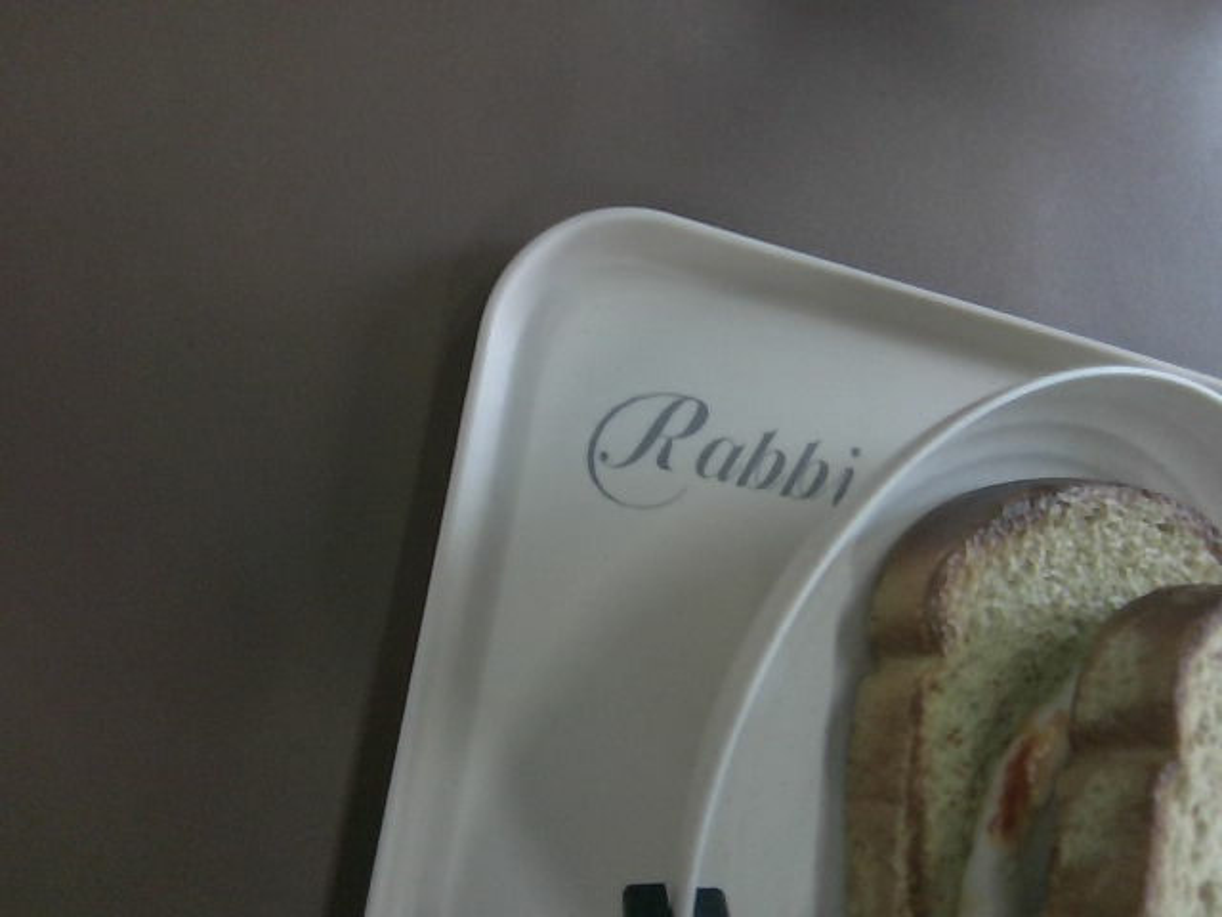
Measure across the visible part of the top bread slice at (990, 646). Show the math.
Physical span ≈ 8.9 cm
Edges: (848, 824), (1119, 486)
Span in pixels = √((1119 − 848)² + (824 − 486)²) = 433 px
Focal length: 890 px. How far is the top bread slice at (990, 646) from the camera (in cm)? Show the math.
Depth = focal length × physical span ÷ span in pixels = 890 × 8.9 ÷ 433 = 18.3 cm
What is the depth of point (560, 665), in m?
0.202
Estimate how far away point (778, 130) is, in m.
0.226
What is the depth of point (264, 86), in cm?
19.0
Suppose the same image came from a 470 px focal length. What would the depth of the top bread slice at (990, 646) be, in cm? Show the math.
Depth = focal length × physical span ÷ span in pixels = 470 × 8.9 ÷ 433 = 9.7 cm
